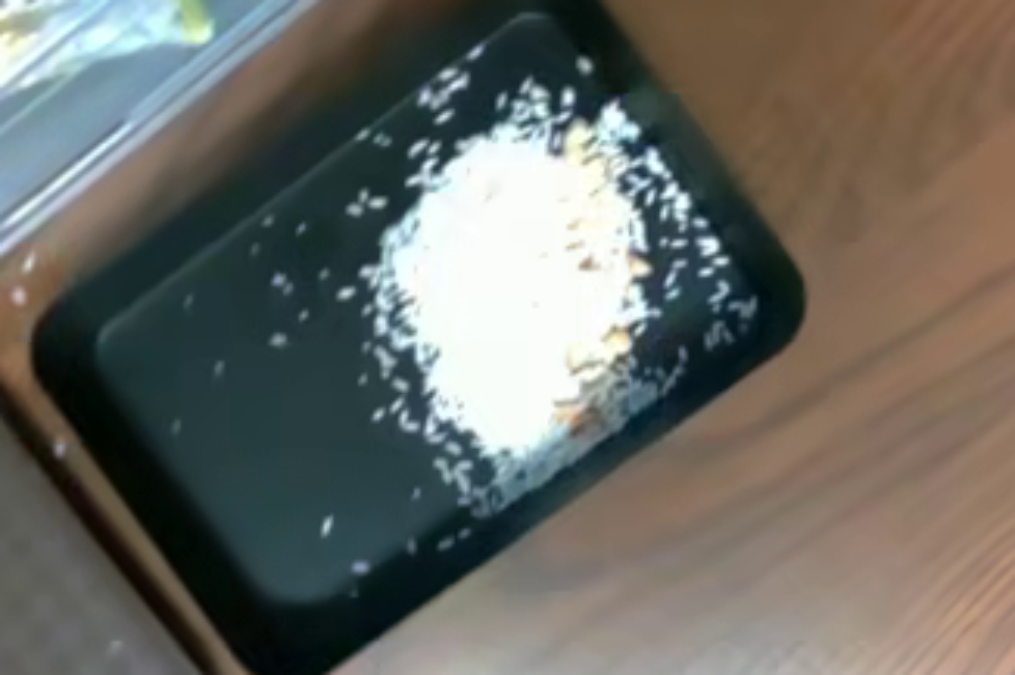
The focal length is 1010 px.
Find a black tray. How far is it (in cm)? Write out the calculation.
Position in the image: (241, 449)
Edge pixels: (143, 521), (691, 126)
Size in the image = sqrt((691 - 143)^2 + (521 - 126)^2) = 676 px
Real size: about 29.1 cm
Distance = focal length * real size / size in the image = 1010 * 29.1 / 676 = 43.5 cm
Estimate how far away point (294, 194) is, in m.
0.437
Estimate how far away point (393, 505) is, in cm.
43.7
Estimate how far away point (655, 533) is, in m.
0.432
